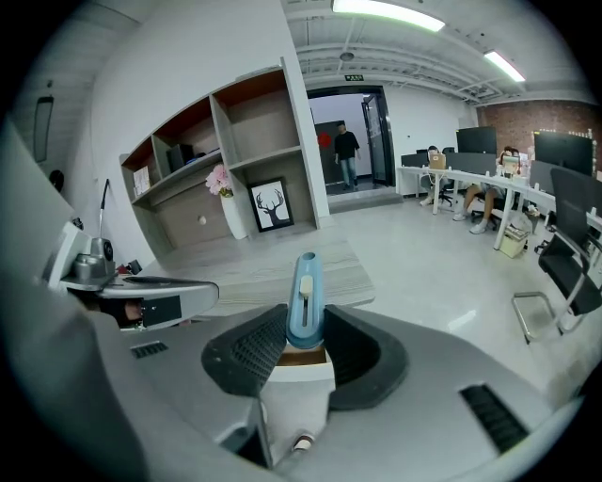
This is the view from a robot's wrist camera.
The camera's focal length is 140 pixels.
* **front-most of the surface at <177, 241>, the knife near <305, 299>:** The knife near <305, 299>
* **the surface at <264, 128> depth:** 456 mm
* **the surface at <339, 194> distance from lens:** 2988 mm
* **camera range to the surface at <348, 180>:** 3209 mm
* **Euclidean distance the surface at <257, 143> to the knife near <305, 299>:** 582 mm
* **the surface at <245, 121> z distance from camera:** 440 mm
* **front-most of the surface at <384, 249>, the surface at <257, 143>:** The surface at <257, 143>
